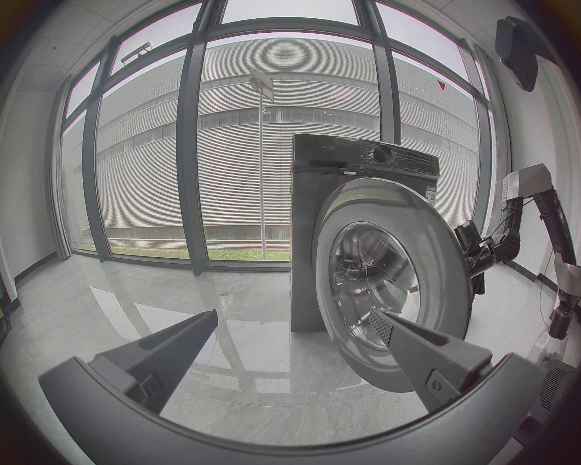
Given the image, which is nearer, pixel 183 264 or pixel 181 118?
pixel 181 118

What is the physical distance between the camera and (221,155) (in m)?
1.03

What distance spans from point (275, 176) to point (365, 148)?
29.42 inches

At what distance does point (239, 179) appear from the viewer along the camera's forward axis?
1.09 m

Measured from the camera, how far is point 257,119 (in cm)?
95.8

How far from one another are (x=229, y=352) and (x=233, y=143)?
1.26m

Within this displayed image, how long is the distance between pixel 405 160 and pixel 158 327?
53.37 inches

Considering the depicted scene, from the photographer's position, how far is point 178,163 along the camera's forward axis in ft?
2.92

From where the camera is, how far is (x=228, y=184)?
109.9cm

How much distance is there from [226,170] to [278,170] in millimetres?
383

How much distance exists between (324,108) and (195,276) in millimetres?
1609

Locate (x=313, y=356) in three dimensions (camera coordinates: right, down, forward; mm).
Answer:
(101, 532, 572)

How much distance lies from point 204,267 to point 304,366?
107.5 centimetres

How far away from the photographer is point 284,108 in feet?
3.06

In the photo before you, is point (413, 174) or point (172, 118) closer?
point (413, 174)

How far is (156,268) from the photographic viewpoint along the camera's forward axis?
119.4cm

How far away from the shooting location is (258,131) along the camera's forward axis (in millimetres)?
986

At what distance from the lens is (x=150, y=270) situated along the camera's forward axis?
1.15 meters

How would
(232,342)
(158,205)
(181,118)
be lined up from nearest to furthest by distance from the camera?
(232,342) → (181,118) → (158,205)

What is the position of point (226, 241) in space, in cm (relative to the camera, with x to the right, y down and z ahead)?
(-51.9, 7.5, 123.7)

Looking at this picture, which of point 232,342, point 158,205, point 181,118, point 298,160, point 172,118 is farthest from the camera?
point 158,205

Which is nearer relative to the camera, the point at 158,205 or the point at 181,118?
the point at 181,118

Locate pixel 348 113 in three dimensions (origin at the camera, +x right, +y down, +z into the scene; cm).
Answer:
(42.2, -86.8, 94.7)
